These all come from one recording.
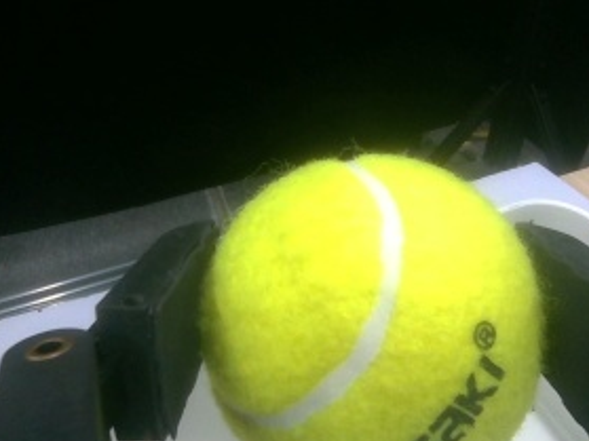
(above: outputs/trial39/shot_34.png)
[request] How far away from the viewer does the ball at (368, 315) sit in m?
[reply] It's 0.059 m away.
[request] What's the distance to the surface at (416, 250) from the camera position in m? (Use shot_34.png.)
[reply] 0.062 m or so.
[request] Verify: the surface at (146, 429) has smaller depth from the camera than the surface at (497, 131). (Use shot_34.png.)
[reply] Yes.
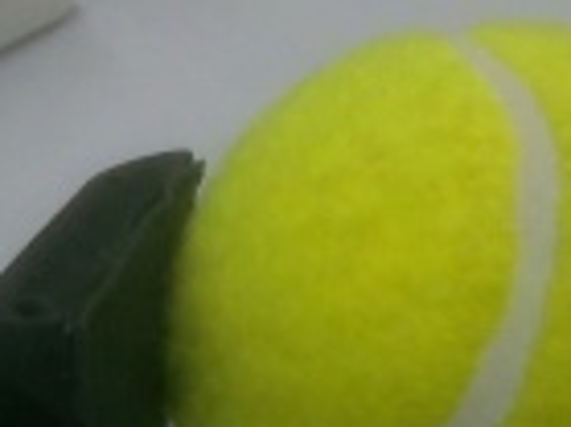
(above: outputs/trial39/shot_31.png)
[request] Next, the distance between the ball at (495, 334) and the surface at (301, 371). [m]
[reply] They're about 0.014 m apart.
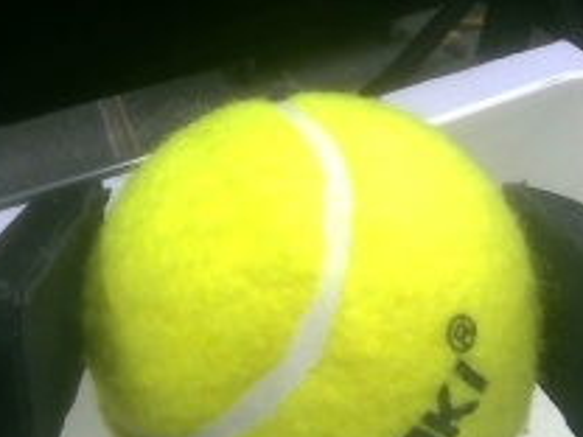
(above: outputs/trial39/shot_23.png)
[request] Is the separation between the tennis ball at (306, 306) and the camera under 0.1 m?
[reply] Yes.
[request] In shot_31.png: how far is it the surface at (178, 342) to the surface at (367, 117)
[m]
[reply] About 0.025 m.
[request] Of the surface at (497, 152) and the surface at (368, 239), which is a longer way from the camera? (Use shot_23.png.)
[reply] The surface at (497, 152) is deeper.
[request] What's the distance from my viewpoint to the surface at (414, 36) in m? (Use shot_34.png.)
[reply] 1.065 m, roughly.
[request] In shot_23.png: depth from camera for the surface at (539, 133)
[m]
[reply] The surface at (539, 133) sits about 0.176 m away.
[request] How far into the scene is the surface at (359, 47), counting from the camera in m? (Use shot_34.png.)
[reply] About 1.039 m.
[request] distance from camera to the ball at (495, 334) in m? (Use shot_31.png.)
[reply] 0.058 m from the camera.
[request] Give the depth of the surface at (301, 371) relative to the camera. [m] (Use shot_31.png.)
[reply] Around 0.065 m.
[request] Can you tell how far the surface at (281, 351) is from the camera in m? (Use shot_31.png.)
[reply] 0.066 m from the camera.
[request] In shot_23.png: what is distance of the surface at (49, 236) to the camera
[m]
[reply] It's roughly 0.069 m from the lens.
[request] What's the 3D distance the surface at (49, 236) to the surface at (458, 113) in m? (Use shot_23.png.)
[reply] Straight line: 0.118 m.
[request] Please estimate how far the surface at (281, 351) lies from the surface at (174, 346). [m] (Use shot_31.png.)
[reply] approx 0.016 m
